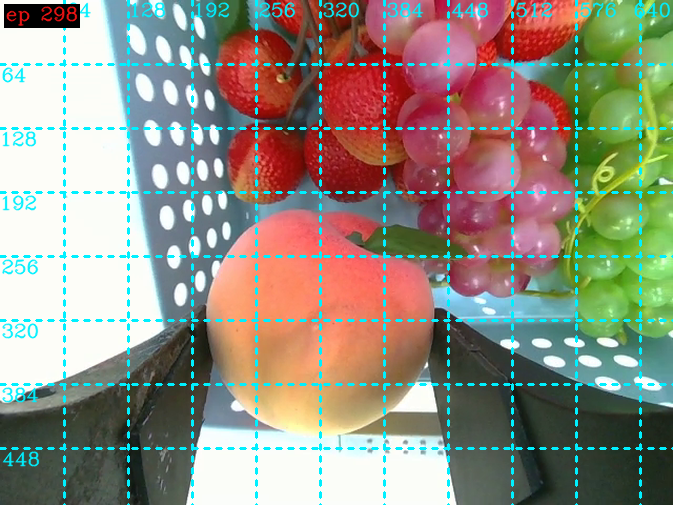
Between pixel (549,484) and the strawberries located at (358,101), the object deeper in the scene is the strawberries located at (358,101).
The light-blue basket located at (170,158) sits 15 cm from the camera.
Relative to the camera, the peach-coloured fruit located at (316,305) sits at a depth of 11 cm.
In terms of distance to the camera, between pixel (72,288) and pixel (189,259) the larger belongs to pixel (72,288).
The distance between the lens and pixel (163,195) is 14 cm.
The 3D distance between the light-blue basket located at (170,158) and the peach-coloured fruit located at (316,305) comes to 8 cm.
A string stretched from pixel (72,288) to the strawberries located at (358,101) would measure 21 cm.
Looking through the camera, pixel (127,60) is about 13 cm away.
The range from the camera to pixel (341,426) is 11 cm.
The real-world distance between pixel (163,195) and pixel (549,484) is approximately 14 cm.
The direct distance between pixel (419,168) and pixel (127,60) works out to 10 cm.
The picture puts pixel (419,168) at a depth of 14 cm.
